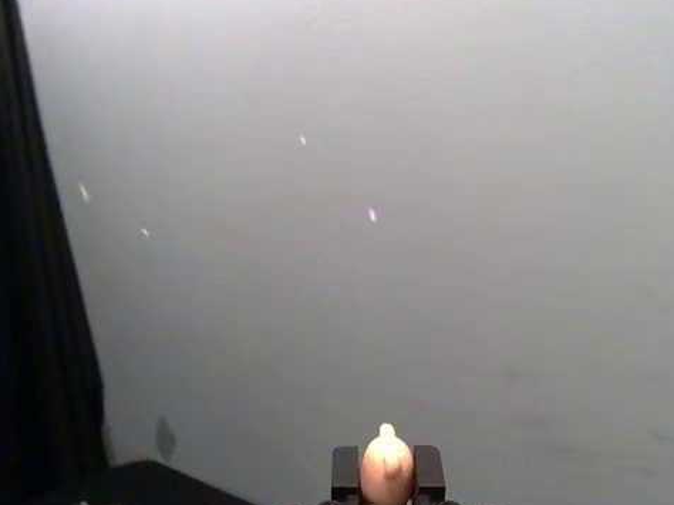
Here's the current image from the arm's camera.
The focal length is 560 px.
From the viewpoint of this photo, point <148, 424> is 0.906 meters away.
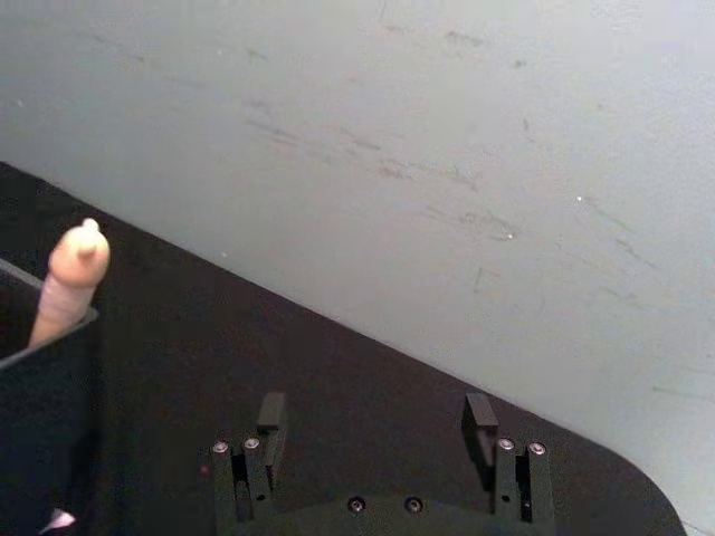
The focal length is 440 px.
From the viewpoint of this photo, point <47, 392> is 0.164 meters away.
